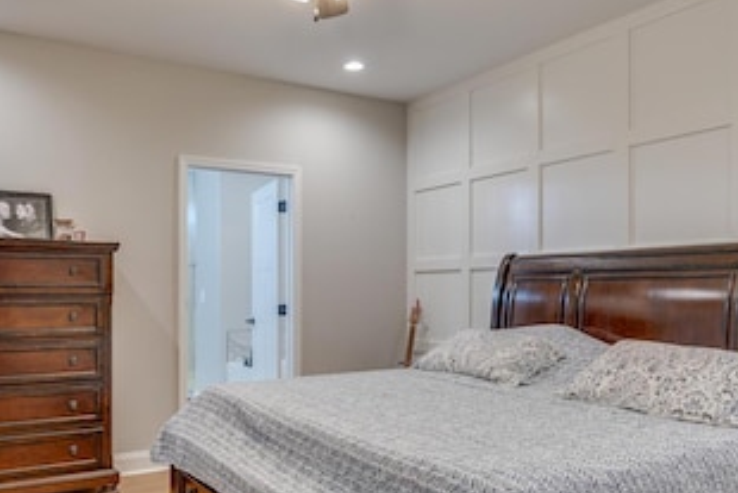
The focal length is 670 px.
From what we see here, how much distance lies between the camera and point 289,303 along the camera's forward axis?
4.93m

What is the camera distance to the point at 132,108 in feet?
14.1

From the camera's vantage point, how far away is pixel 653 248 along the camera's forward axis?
3.68 m

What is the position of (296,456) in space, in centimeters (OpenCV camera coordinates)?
(-26, 74, 227)

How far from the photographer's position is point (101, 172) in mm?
4157

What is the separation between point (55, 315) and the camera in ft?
11.6

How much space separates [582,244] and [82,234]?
3.05 m

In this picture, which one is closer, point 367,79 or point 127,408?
point 127,408

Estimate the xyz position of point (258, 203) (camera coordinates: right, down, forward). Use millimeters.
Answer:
(-939, -344, 5498)

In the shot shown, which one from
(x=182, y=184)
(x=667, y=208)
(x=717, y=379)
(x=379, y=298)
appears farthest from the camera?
(x=379, y=298)

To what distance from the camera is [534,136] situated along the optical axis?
4454 millimetres

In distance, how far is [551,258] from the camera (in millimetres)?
4151

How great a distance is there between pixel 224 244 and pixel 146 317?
2.19 meters

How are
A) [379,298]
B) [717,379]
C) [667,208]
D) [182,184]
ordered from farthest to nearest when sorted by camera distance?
[379,298], [182,184], [667,208], [717,379]

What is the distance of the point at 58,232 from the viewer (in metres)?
3.93

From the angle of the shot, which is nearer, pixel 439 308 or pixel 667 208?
pixel 667 208

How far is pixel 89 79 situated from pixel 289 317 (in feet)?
6.95

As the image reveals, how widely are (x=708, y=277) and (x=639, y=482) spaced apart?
6.23ft

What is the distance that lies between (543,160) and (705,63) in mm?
1038

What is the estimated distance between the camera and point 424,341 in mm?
5240

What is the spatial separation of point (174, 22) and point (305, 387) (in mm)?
2216

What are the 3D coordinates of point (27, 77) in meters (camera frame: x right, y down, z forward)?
(-2.08, -1.02, 3.93)

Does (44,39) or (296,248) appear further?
(296,248)
